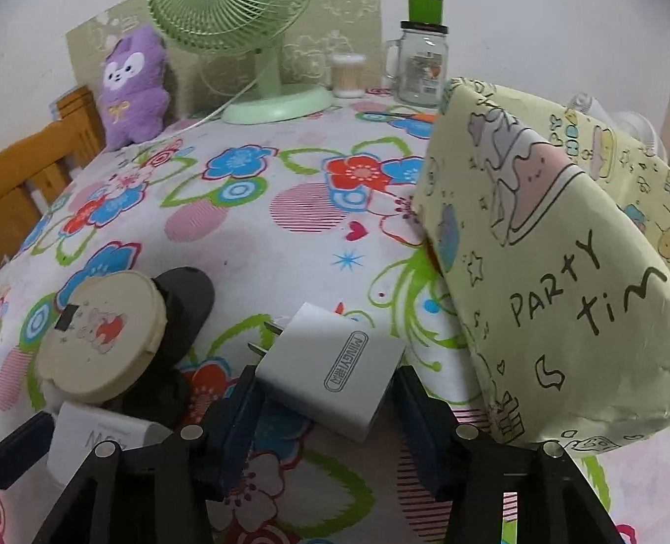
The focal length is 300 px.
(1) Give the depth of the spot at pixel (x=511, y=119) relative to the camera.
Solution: The estimated depth of the spot at pixel (x=511, y=119) from the camera is 7.7 centimetres.
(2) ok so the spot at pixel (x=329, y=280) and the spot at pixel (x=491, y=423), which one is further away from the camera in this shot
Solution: From the camera's viewpoint, the farther of the spot at pixel (x=329, y=280) and the spot at pixel (x=491, y=423) is the spot at pixel (x=329, y=280).
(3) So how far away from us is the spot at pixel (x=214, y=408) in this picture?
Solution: Looking through the camera, the spot at pixel (x=214, y=408) is about 8.4 centimetres away.
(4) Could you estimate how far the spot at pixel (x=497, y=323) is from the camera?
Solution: In camera coordinates, the spot at pixel (x=497, y=323) has a depth of 9.5 centimetres.
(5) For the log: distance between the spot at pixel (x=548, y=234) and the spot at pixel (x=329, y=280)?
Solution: Going straight from the spot at pixel (x=548, y=234) to the spot at pixel (x=329, y=280) covers 11.6 centimetres.
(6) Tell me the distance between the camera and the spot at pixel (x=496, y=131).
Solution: Along the camera's viewing axis, the spot at pixel (x=496, y=131) is 8.5 centimetres out.
